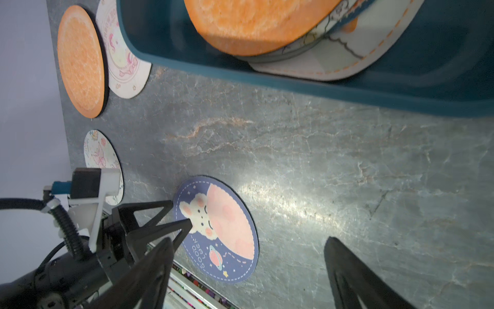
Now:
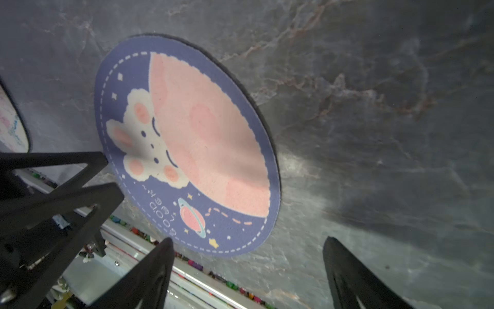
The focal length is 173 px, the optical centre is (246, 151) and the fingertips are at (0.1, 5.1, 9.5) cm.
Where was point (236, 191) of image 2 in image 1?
[239, 245]
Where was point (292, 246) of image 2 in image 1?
[265, 277]
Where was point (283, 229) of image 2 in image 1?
[260, 267]
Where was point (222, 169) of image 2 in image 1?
[234, 233]
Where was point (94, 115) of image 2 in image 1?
[173, 197]
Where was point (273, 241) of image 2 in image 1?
[256, 273]
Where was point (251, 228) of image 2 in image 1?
[245, 265]
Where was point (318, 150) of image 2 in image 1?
[271, 231]
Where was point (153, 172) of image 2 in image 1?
[199, 230]
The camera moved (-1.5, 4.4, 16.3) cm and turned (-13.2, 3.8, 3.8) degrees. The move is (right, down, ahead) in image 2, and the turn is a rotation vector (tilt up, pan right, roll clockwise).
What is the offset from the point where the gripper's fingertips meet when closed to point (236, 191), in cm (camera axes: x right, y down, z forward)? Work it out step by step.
Match in image 1: (239, 245)
Lens distortion: small
Without the rotation = (239, 245) rotated by (13.2, -3.8, -3.8) degrees = (233, 199)
Shift in y = 199 - 191 = 8 px, too small to triangulate
Depth by eye ≈ 12.4 cm
Right of the camera ≈ -0.7 cm
Down from the camera ≈ 2.7 cm
From the fingertips = (right, down, depth) - fingertips = (-0.7, 2.7, 12.4) - (0.1, 5.1, 9.5) = (-0.8, -2.4, 2.9) cm
Would the fingertips close on that exact spot? no
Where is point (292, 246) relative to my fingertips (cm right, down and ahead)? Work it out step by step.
Match in image 1: (265, 277)
Lens distortion: small
Without the rotation = (265, 277) rotated by (13.2, -3.8, -3.8) degrees = (258, 223)
Shift in x = 258 - 292 = -34 px
Pixels from centre = 258 - 246 = 12 px
Depth = (focal length · move right - pixels from centre · move ahead) / shift = (173 · (-1.5) - 12 · 16.3) / (-34) = (-259.5 - 195.6) / (-34) = -455.1 / (-34) = 13.4 cm
Right of the camera ≈ 3.6 cm
Down from the camera ≈ 6.8 cm
From the fingertips = (right, down, depth) - fingertips = (3.6, 6.8, 13.4) - (0.1, 5.1, 9.5) = (3.5, 1.7, 3.9) cm
Would the fingertips close on that exact spot? no
